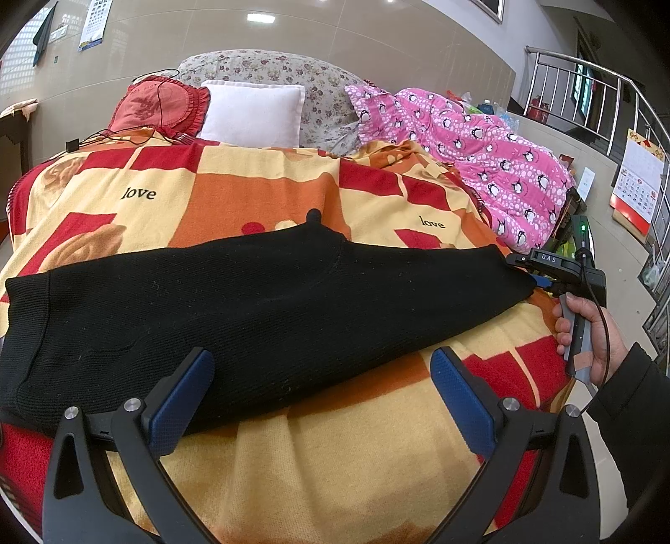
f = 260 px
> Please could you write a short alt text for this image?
A black knitted garment laid out on a bed, with hand-held grippers around it.
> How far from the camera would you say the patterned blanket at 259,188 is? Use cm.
32.7
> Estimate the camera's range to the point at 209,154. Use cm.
33.6
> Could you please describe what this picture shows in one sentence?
A dark garment lies spread across a bed with a colourful patterned blanket, while a hand at the right holds a gripper device to the garment's end and two gripper jaws with blue pads reach in from the bottom.
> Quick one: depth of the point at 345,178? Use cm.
40.3
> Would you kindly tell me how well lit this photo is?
Brightly and fairly evenly lit
